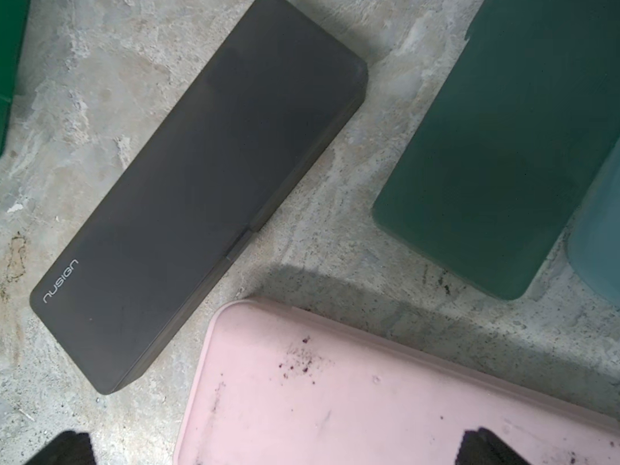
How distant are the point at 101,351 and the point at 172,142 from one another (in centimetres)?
10.3

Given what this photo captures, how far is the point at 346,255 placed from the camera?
198 mm

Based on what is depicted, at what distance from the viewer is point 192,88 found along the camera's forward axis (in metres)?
0.19

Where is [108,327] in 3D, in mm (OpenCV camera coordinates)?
(-100, 44, 181)

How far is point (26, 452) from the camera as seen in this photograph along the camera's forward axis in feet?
0.67

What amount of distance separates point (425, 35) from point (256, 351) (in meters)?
0.17

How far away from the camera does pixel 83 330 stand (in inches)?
7.12

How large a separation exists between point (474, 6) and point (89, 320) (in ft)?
0.79

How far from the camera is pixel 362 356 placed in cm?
16.4

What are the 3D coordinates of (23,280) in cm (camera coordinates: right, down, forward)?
(-17.5, 2.7, 21.5)

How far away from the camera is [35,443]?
0.672 ft

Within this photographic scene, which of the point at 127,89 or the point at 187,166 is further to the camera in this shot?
the point at 127,89

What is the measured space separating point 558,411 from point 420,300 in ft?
0.21

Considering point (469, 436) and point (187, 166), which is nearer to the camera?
point (469, 436)

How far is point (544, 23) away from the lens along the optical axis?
0.18 meters

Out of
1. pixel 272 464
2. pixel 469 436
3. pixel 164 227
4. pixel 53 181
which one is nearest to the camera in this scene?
pixel 469 436

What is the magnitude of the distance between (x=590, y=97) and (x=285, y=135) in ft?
0.41

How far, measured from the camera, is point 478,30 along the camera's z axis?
17.9 cm

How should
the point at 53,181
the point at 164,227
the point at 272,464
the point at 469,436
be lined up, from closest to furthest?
the point at 469,436, the point at 272,464, the point at 164,227, the point at 53,181

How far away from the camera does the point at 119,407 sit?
0.664 ft

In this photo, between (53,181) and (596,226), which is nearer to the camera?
(596,226)

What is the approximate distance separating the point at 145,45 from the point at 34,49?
0.259 feet

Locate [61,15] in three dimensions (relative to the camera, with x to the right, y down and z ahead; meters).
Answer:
(-0.158, -0.129, 0.227)
